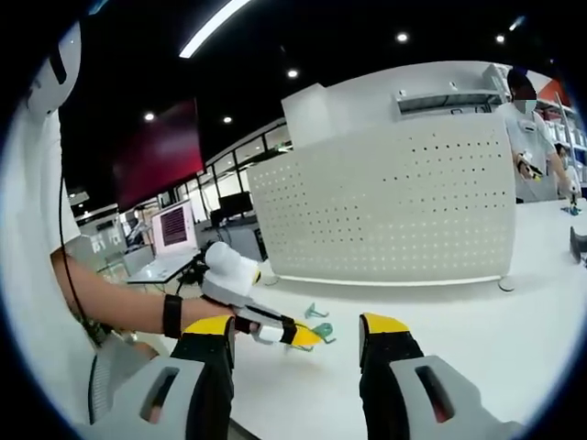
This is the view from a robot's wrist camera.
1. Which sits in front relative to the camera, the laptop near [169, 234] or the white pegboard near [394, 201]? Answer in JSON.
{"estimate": "white pegboard"}
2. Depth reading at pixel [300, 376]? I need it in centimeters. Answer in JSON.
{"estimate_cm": 24.3}
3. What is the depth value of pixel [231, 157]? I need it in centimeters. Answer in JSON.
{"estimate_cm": 466.3}
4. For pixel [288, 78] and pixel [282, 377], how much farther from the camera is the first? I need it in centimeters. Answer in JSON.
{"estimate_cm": 228.4}
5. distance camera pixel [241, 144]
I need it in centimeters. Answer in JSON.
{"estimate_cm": 432.8}
